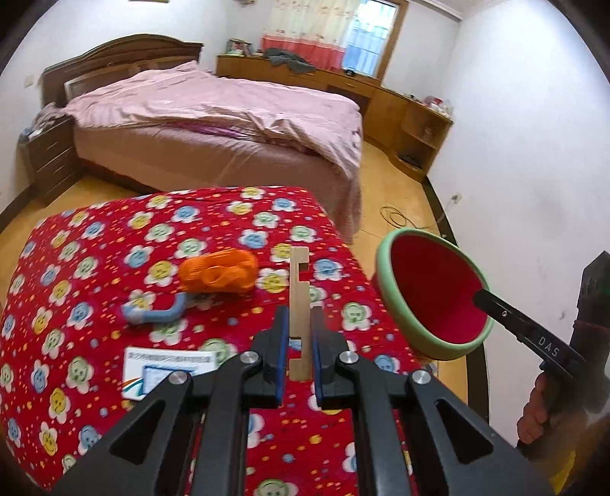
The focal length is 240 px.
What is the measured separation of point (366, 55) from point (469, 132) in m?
2.180

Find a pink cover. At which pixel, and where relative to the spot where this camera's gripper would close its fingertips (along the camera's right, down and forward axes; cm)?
(214,115), offset (-38.1, -62.6, 70.3)

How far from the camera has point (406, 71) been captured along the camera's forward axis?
2.276 meters

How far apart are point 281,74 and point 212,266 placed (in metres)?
3.303

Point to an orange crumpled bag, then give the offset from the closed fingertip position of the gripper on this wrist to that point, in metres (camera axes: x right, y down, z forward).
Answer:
(217, 270), offset (-0.078, -0.018, 0.077)

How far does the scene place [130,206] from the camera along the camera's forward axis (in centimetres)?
30.4

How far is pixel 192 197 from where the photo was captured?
35.0 cm

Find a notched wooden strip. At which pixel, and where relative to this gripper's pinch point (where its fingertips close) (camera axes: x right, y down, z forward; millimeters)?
(299,290), offset (-1, -14, -4)

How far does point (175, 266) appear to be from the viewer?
257mm

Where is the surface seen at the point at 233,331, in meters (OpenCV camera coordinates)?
(-0.070, 0.080, 0.221)

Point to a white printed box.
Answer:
(168, 368)

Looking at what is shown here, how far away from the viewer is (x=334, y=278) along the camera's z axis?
0.980 feet

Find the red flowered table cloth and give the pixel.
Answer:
(95, 244)

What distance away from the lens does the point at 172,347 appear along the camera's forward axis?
0.190m

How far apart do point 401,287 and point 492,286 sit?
0.913 metres

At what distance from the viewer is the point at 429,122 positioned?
205.2 centimetres

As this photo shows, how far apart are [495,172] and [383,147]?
1.847 meters

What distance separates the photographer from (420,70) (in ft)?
7.114

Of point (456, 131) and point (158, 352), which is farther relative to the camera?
point (456, 131)

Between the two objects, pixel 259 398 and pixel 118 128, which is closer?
pixel 259 398

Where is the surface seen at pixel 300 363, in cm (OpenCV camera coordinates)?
(-0.1, 5.3, 10.4)

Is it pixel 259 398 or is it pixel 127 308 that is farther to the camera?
pixel 127 308
